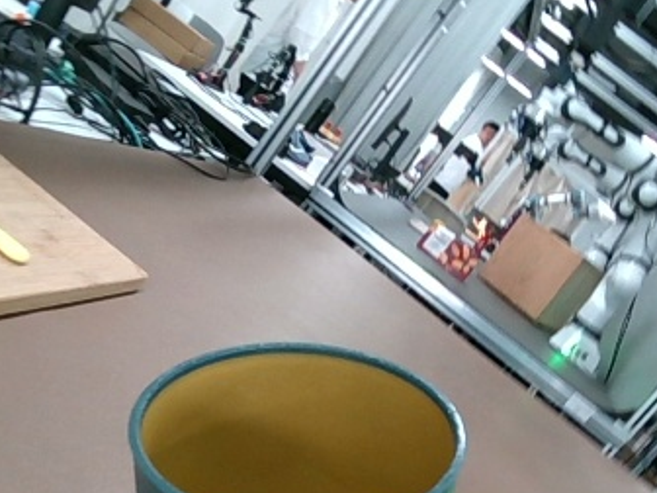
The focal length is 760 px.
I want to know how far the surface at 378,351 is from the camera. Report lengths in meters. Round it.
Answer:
roughly 1.05 m
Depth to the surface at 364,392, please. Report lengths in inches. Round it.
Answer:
roughly 8 in
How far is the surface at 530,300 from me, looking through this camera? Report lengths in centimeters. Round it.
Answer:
roughly 282 cm
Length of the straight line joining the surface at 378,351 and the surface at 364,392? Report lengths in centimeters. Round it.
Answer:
roughly 86 cm
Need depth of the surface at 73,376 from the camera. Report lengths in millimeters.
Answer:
roughly 494 mm
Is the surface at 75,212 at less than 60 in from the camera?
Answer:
yes
